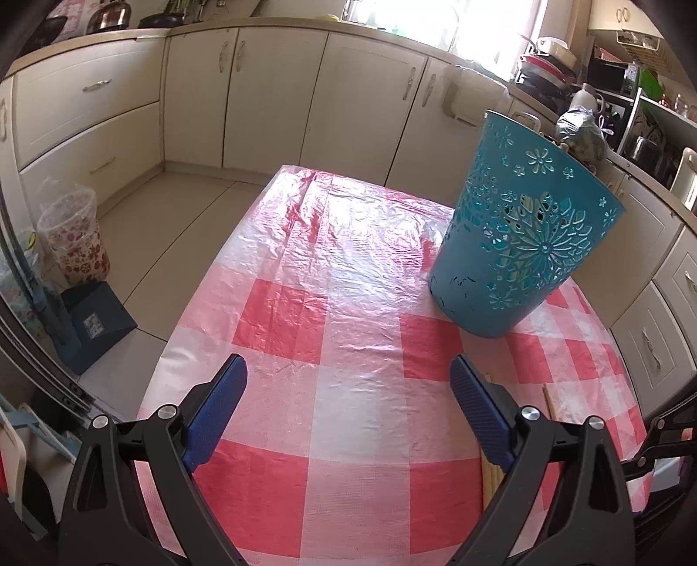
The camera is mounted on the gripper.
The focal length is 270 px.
nearer to lens (the point at (187, 217) / the point at (161, 313)): point at (161, 313)
estimated 3D distance, the point at (354, 225) to the point at (449, 79) (cm): 86.1
the point at (217, 164) or the point at (307, 325) nearer camera: point at (307, 325)
range to the point at (449, 79) (cm): 69.3
farther target (the point at (354, 225), the point at (368, 465)): point at (354, 225)
